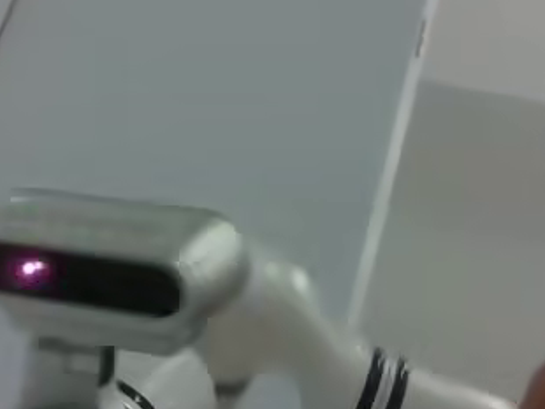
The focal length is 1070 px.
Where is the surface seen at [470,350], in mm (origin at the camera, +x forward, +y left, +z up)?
(2035, -369, -274)

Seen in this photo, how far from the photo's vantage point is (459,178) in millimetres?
2190

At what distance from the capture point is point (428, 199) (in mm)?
2174

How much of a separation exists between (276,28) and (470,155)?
4.029 ft

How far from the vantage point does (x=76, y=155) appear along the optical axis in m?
1.000

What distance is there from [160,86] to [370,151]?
0.692 feet

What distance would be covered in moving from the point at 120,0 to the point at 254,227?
28.8cm

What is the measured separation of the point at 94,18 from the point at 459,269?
1.213 metres

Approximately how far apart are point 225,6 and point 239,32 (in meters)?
0.035

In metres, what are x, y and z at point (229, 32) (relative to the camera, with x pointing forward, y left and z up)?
(1.049, 0.042, 0.168)

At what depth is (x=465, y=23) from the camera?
2.343 m

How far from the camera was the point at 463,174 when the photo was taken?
219.3 centimetres

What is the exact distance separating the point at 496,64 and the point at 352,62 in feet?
4.393

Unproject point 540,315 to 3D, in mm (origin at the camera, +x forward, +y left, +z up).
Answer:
(2058, -502, -209)

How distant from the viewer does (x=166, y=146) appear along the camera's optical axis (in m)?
0.999

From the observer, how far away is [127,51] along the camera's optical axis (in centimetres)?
104.7

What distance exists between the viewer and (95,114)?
40.11 inches

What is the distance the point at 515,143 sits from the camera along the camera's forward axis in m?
2.215
